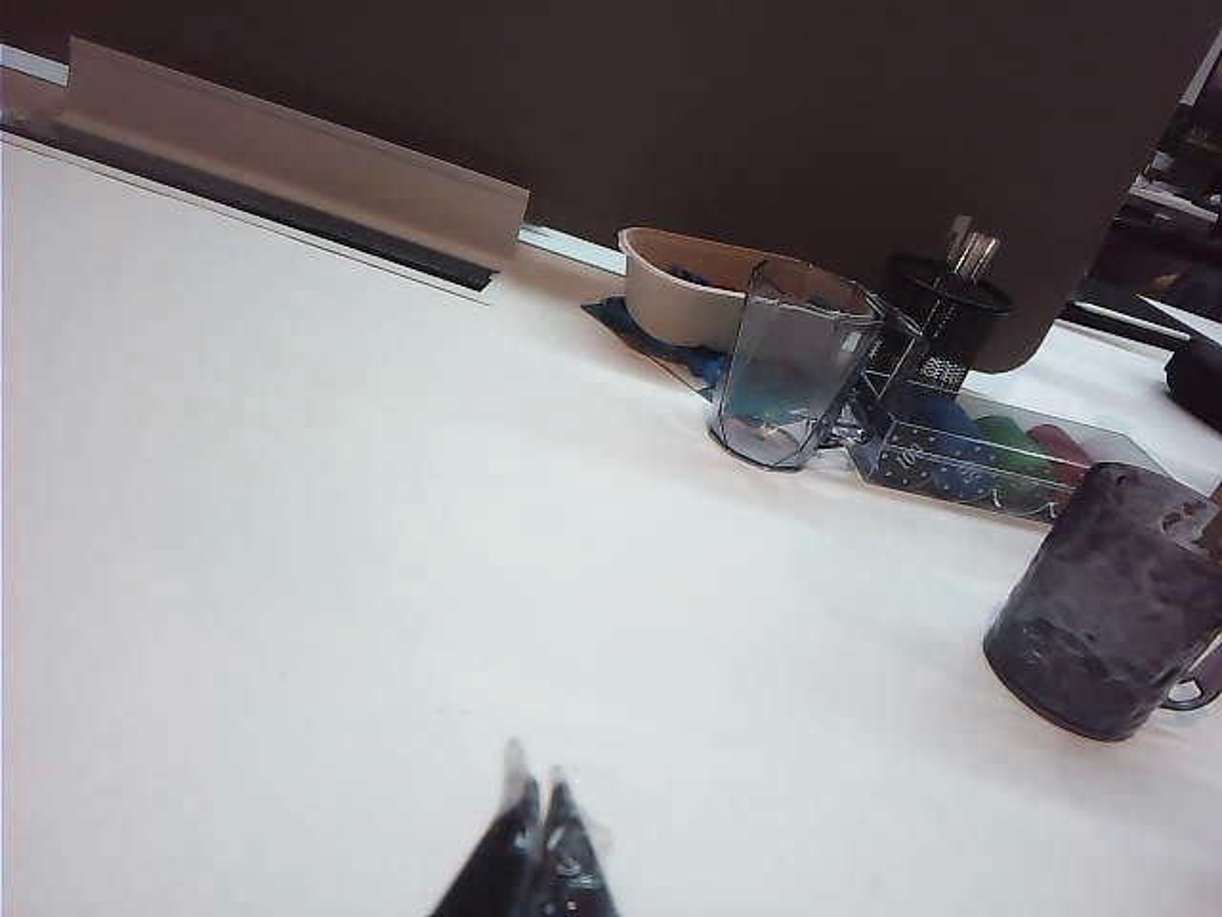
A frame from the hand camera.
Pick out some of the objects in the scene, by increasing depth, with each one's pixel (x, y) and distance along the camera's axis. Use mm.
- dark purple mug: [1116, 618], 356 mm
- clear glass mug: [806, 335], 465 mm
- clear plastic tray: [965, 447], 518 mm
- beige bowl: [671, 310], 569 mm
- blue cloth: [709, 363], 586 mm
- black mesh pen holder: [955, 316], 602 mm

